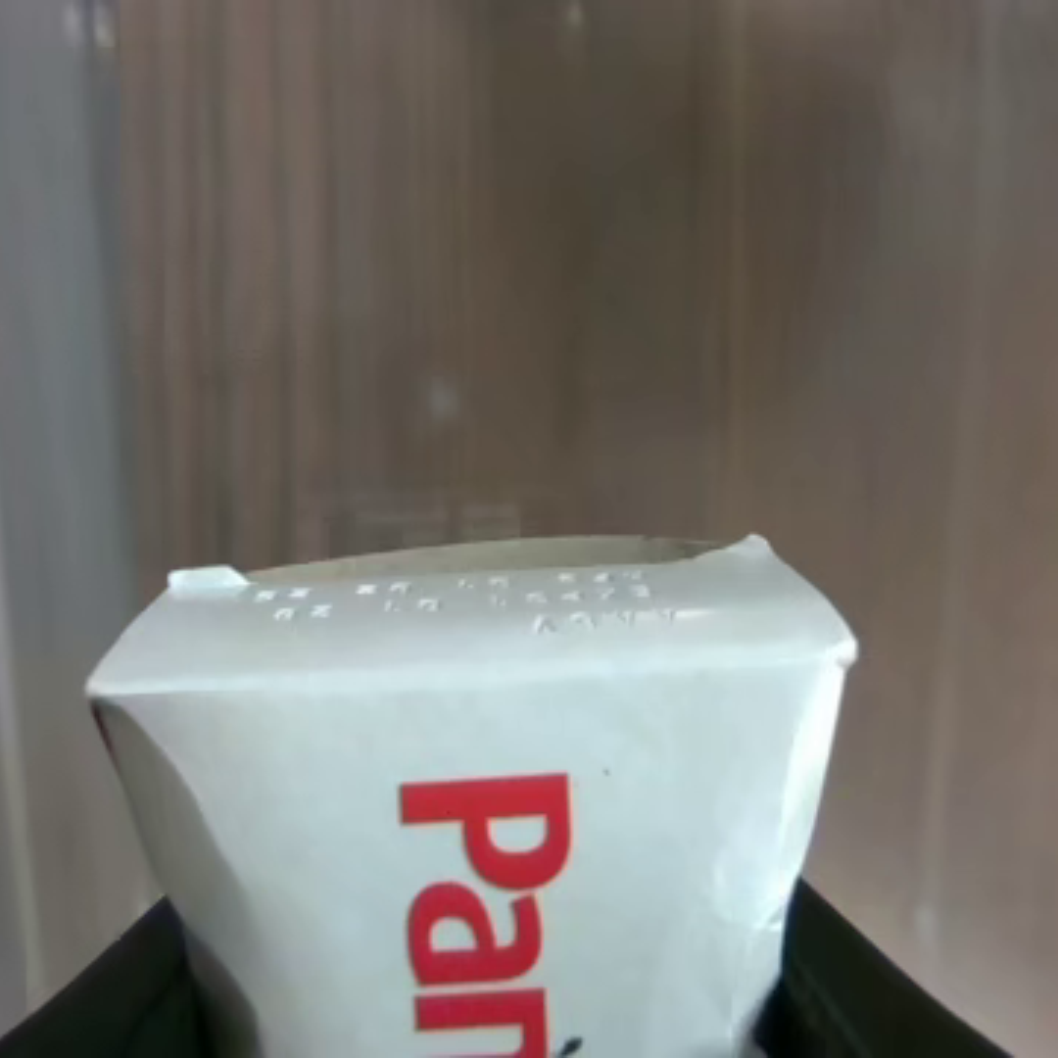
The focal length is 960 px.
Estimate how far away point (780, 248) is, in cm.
18.9
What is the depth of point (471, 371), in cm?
18.0
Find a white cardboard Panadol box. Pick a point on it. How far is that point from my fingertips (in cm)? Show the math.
Where the fingertips would meet: pixel (489, 868), depth ≈ 9.5 cm
White cardboard Panadol box: pixel (474, 747), depth ≈ 6.5 cm
Forward = object depth - fingertip depth = 6.5 - 9.5 = -3.0 cm
Right of the fingertips ≈ -0.1 cm
Down from the fingertips ≈ -1.9 cm
Distance = √(forward² + right² + down²) = √((-3.0)² + (-0.1)² + (-1.9)²) = 3.6 cm
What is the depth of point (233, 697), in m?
0.065
